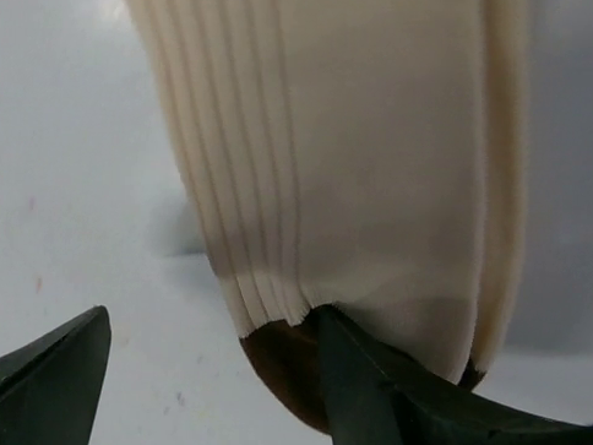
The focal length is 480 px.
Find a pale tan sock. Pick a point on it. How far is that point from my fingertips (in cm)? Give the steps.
Where the fingertips would meet: pixel (211, 321), depth ≈ 14.9 cm
Pale tan sock: pixel (343, 103), depth ≈ 11.0 cm
Forward = object depth - fingertip depth = 11.0 - 14.9 = -3.9 cm
Right of the fingertips ≈ 3.2 cm
Down from the fingertips ≈ -5.4 cm
Straight-line distance = sqrt(forward^2 + right^2 + down^2) = sqrt((-3.9)^2 + 3.2^2 + (-5.4)^2) = 7.4 cm
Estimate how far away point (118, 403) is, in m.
0.241
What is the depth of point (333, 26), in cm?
10.2
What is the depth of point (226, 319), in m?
0.172
